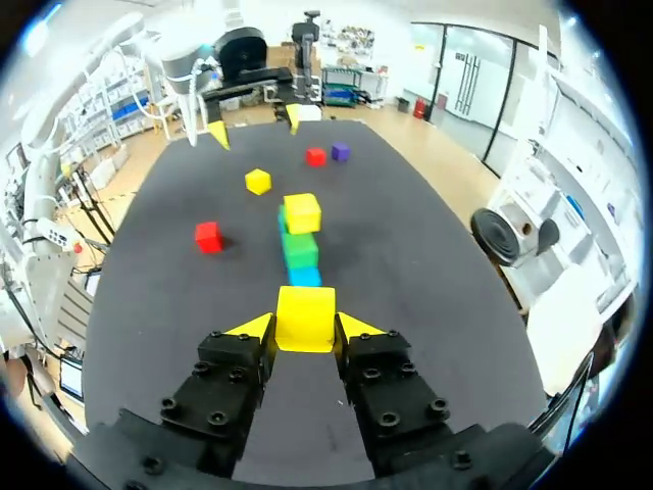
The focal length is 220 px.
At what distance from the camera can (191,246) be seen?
28.9cm

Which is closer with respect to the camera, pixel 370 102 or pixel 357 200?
pixel 357 200

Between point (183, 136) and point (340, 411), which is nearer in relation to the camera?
point (340, 411)

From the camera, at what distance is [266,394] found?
0.169 metres

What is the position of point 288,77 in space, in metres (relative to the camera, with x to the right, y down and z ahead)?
(-0.034, -0.229, 0.245)

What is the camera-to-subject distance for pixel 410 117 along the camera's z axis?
3.518m

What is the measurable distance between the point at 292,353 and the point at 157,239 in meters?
0.280

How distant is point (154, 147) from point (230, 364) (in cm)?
353.5

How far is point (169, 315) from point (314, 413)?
7.97 inches

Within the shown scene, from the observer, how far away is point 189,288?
0.243 metres

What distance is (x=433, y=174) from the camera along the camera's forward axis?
2.042 metres

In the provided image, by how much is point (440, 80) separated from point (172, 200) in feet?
15.721

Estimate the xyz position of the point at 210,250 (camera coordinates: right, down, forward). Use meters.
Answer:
(-0.143, 0.019, 0.280)

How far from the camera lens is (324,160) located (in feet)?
1.530

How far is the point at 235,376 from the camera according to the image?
5.5cm

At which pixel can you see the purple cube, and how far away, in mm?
[339, 152], 449 mm

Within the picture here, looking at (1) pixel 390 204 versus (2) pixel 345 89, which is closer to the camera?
(1) pixel 390 204

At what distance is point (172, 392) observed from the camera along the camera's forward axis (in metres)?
0.151
